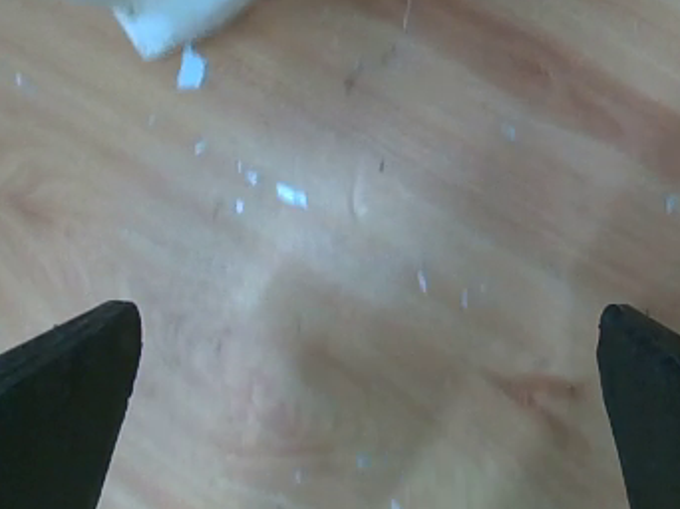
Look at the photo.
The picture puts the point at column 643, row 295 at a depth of 16.9 centimeters.
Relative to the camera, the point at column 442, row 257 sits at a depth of 18.0 centimeters.
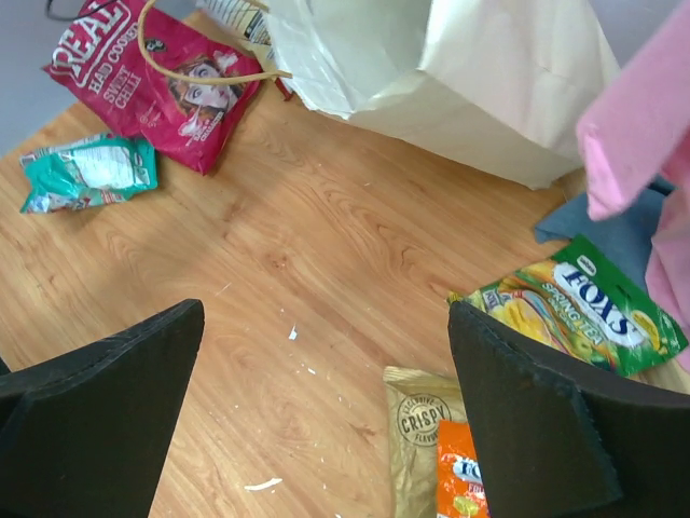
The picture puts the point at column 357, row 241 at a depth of 46.0 centimeters.
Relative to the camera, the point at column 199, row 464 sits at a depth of 38.2 centimeters.
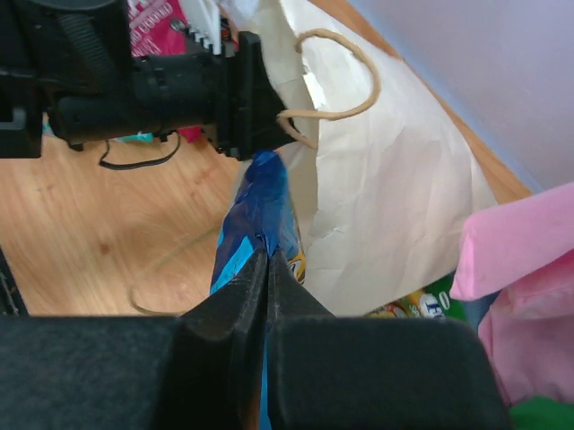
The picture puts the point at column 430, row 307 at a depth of 45.1 centimeters.
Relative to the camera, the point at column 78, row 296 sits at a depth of 45.6 centimeters.
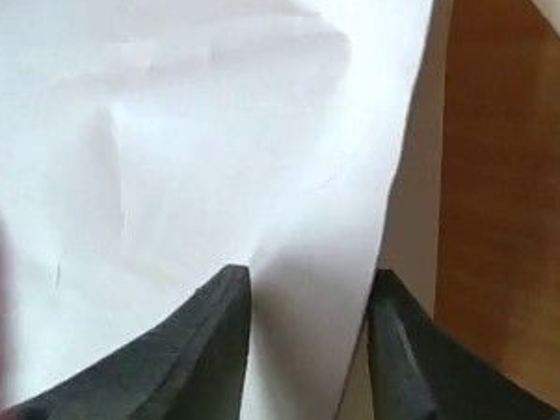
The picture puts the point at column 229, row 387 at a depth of 11.1 centimeters.
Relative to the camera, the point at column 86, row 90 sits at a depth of 28.4 centimeters.
